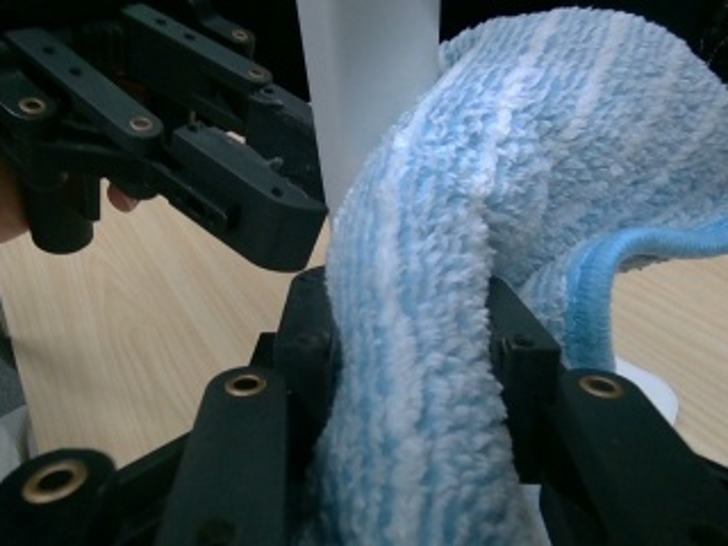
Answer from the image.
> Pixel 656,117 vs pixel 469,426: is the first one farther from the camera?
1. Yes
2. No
1.
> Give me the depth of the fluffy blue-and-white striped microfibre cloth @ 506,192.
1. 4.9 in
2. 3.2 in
2.
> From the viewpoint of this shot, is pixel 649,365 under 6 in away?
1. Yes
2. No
2.
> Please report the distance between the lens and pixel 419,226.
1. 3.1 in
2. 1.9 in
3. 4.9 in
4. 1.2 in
1.
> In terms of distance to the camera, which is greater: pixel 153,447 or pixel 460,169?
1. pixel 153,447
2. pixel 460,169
1.
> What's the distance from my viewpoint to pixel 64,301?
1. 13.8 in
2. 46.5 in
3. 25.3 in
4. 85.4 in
1.
